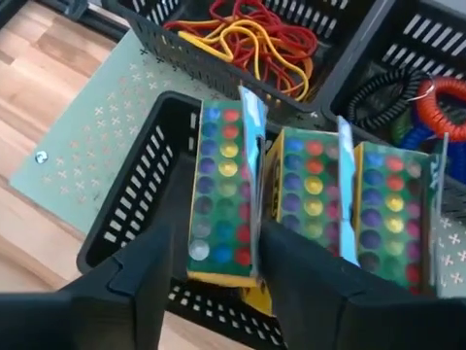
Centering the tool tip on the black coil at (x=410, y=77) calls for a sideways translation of 13.6 centimetres to the right.
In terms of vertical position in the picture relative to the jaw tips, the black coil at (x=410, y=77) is further up.
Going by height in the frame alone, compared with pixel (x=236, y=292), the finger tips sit higher.
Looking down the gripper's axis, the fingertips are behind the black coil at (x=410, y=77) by 12.6 centimetres.
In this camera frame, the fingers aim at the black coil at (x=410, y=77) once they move up.
